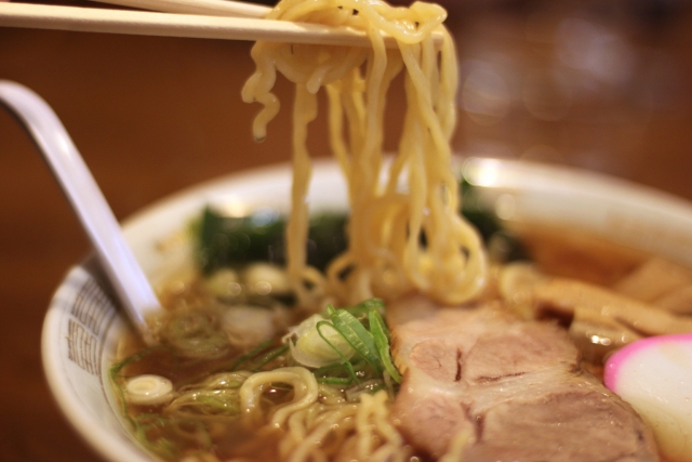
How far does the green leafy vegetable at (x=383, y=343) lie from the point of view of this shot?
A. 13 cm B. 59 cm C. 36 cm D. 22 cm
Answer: D. 22 cm
